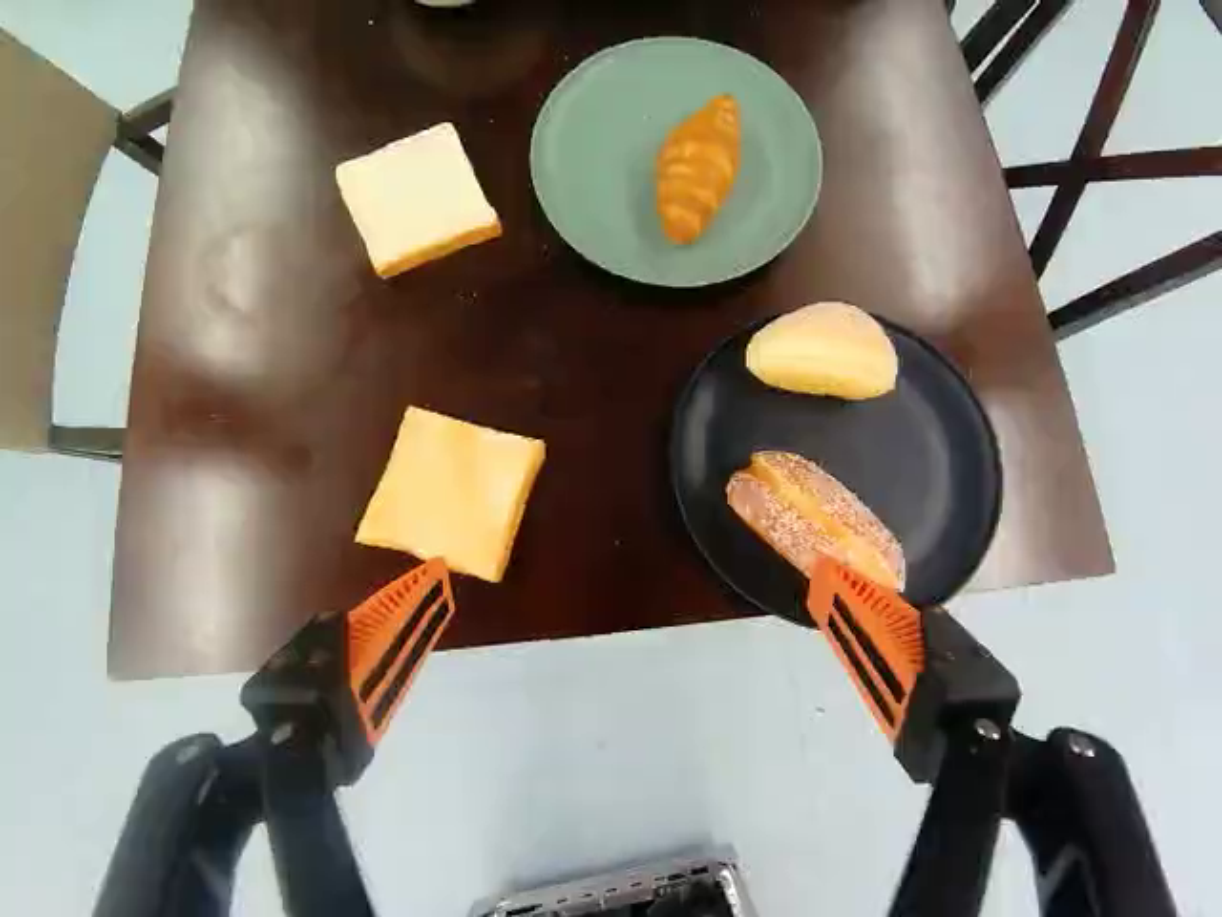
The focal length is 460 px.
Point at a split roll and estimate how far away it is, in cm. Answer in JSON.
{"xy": [816, 520], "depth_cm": 30.0}
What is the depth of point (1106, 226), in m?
1.228
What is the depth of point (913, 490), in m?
0.363
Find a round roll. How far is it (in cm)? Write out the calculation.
Pixel: (820, 354)
Edges: (751, 338), (898, 358)
Span in pixels = sqrt((898 - 751)^2 + (358 - 338)^2) = 148 px
Actual span: about 10.9 cm
Depth = focal length * actual span / span in pixels = 460 * 10.9 / 148 = 33.9 cm
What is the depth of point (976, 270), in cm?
40.1
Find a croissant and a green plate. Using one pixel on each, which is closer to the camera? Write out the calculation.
Croissant: pixel (697, 167), depth: about 36.6 cm
Green plate: pixel (590, 172), depth: about 40.7 cm
Compare the depths: 36.6 < 40.7
Closer: croissant
